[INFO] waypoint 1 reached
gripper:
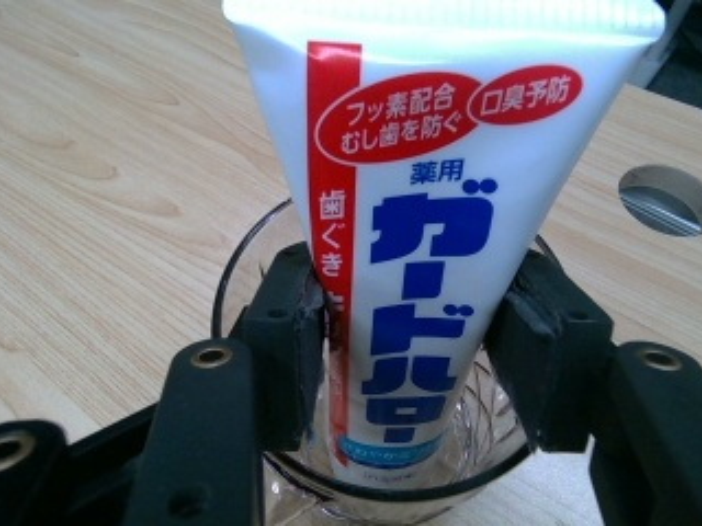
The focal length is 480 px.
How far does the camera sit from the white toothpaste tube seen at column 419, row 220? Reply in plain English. The white toothpaste tube seen at column 419, row 220 sits 6.9 cm from the camera.
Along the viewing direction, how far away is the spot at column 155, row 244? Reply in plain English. The distance from the camera to the spot at column 155, row 244 comes out to 23.9 cm.
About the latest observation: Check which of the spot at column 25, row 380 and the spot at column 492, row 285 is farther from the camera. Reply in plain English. Checking the spot at column 25, row 380 against the spot at column 492, row 285, the farther from the camera turns out to be the spot at column 25, row 380.
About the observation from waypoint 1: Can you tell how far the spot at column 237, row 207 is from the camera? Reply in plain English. The z-distance from the camera to the spot at column 237, row 207 is 25.0 cm.
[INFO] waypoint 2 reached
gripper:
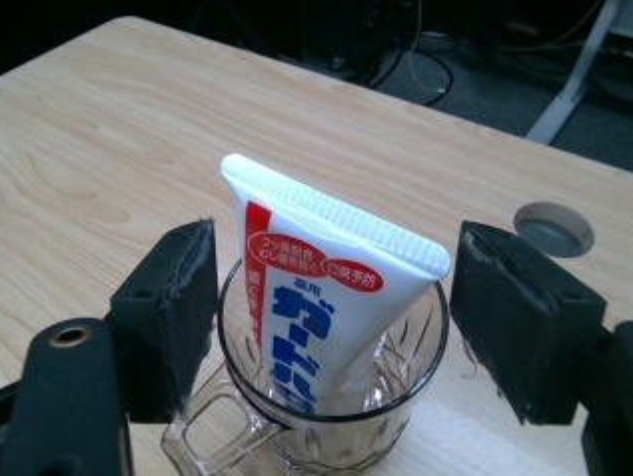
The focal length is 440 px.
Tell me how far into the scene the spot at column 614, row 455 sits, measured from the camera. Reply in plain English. The picture puts the spot at column 614, row 455 at a depth of 6.3 cm.
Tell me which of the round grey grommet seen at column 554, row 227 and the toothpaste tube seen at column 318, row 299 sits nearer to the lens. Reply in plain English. Checking the round grey grommet seen at column 554, row 227 against the toothpaste tube seen at column 318, row 299, the one with less depth is the toothpaste tube.
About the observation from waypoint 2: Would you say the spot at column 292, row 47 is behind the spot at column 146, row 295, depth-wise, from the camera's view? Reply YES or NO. YES
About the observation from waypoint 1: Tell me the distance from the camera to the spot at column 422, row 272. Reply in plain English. The spot at column 422, row 272 has a depth from the camera of 7.6 cm.
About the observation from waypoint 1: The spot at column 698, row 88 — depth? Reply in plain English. Looking through the camera, the spot at column 698, row 88 is about 126.8 cm away.
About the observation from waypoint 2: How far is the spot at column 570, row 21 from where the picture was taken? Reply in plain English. The distance from the camera to the spot at column 570, row 21 is 155.2 cm.
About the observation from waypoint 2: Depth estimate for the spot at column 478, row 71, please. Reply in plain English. The picture puts the spot at column 478, row 71 at a depth of 160.4 cm.
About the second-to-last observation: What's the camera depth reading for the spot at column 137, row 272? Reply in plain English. The camera sees the spot at column 137, row 272 at a depth of 23.0 cm.
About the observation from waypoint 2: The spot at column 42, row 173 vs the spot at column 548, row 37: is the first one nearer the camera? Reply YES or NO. YES
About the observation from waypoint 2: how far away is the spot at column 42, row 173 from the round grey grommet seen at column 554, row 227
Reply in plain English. The 3D distance between the round grey grommet seen at column 554, row 227 and the spot at column 42, row 173 comes to 39.7 cm.
